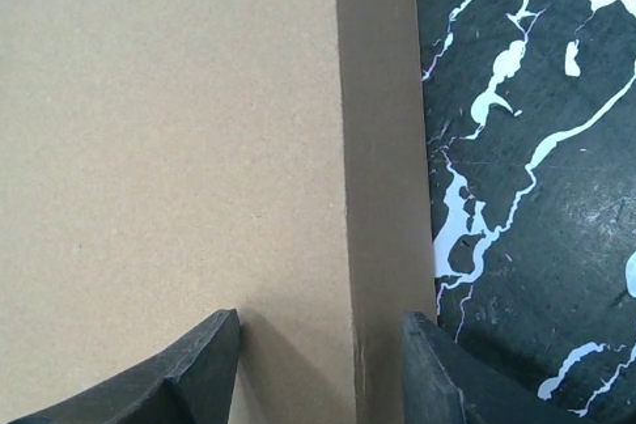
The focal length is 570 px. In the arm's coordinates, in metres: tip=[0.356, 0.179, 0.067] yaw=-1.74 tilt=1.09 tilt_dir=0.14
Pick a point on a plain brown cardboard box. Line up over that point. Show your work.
Plain brown cardboard box: at (189, 152)
Going straight down, the gripper lands at: (316, 322)
Error right in the picture ≈ -0.036 m
Error up in the picture ≈ 0.049 m
Picture right, in the arm's axes = (cos(yaw), sin(yaw)) = (cos(-1.74), sin(-1.74)) = (-0.168, -0.986)
Picture up, in the arm's axes = (-sin(yaw), cos(yaw)) = (0.986, -0.168)
Move = error right × picture right + error up × picture up = -0.036 × (-0.168, -0.986) + 0.049 × (0.986, -0.168) = (0.054, 0.027) m
Target = tip + move = (0.356, 0.179) + (0.054, 0.027) = (0.410, 0.206) m
Length of the move = √(0.054² + 0.027²) = 0.060 m
Lined up already (within 0.02 m)? 0.060 ≥ 0.02, so no
